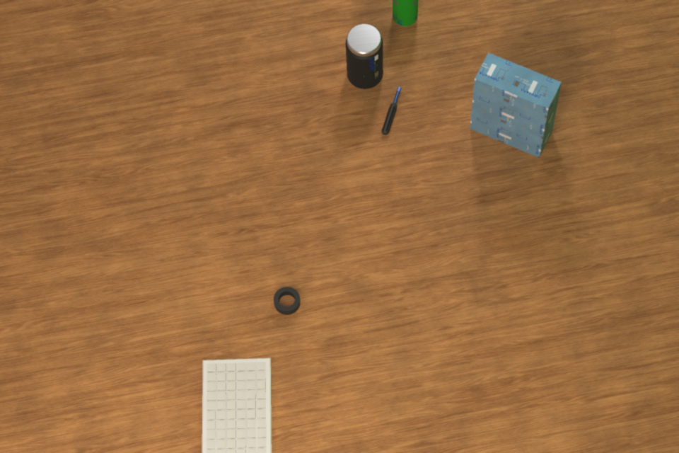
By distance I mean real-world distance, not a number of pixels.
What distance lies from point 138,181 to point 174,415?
19.76 inches

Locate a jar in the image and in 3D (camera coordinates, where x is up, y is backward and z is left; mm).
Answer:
[364,56], at (339, -3248, -50)

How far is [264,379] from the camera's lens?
309.7 centimetres

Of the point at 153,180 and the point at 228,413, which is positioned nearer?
the point at 228,413

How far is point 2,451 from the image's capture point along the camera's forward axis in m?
3.069

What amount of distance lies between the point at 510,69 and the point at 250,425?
2.765 feet

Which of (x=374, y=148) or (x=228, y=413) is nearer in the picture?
(x=228, y=413)

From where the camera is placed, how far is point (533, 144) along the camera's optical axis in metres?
3.252

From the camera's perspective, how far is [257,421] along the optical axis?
3.064 meters

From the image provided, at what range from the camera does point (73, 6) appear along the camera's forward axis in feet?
11.395

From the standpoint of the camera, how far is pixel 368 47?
3243 mm

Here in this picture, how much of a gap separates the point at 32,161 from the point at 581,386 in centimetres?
119.2

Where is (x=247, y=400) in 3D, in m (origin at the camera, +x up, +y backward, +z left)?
(-0.329, -3.081, 0.174)

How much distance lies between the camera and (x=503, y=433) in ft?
10.023

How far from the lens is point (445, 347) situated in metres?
3.129

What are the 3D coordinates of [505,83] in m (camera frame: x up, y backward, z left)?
(0.275, -3.130, -0.318)

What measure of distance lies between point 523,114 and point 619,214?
28.5cm
